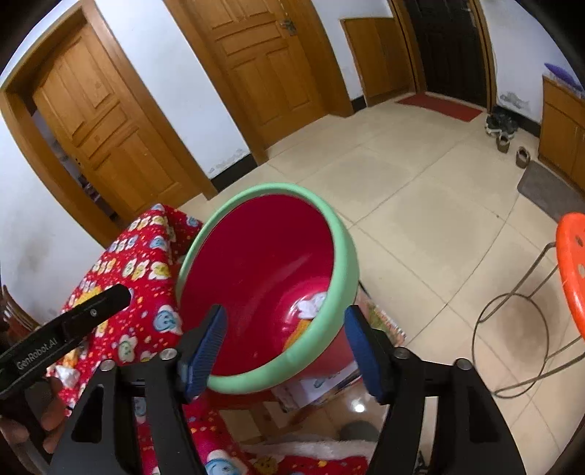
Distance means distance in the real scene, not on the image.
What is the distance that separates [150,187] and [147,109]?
0.678 meters

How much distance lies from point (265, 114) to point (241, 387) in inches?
72.71

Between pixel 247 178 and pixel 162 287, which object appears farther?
pixel 247 178

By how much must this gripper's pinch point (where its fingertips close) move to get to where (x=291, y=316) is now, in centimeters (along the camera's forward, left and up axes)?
(30.4, -0.6, -9.4)

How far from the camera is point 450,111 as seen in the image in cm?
122.9

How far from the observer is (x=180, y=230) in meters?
0.475

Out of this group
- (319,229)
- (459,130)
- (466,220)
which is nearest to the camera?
(319,229)

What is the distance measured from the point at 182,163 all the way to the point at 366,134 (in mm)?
1263

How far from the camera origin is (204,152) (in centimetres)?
133.6

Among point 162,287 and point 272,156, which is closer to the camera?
point 162,287

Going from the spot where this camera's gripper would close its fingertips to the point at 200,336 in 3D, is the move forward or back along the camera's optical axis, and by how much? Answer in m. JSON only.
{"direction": "back", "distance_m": 0.044}

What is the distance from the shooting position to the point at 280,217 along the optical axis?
307 mm

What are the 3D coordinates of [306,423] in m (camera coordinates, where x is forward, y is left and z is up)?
(0.506, -0.055, -0.497)

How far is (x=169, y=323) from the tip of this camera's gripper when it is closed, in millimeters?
142

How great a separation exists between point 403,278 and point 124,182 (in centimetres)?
193.1

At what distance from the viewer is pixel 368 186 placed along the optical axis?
1020 millimetres

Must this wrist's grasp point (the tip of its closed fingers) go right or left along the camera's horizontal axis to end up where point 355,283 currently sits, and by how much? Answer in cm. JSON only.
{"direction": "right", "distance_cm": 5.6}

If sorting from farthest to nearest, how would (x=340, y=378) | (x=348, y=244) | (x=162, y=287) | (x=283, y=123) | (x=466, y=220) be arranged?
(x=283, y=123)
(x=466, y=220)
(x=340, y=378)
(x=162, y=287)
(x=348, y=244)

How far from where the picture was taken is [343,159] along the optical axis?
1.238 metres

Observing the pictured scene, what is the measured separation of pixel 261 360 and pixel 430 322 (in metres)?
0.510

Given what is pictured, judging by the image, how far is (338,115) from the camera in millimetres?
1703

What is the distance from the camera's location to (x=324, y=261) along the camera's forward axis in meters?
0.378

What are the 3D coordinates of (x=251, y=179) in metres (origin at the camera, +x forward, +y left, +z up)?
(1.485, 0.245, 0.484)

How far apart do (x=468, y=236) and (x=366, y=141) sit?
93.1 centimetres

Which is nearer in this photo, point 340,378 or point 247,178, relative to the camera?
point 340,378

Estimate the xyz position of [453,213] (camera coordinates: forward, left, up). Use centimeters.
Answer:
(73.5, -67.9, 15.0)

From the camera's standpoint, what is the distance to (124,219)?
1.597 meters
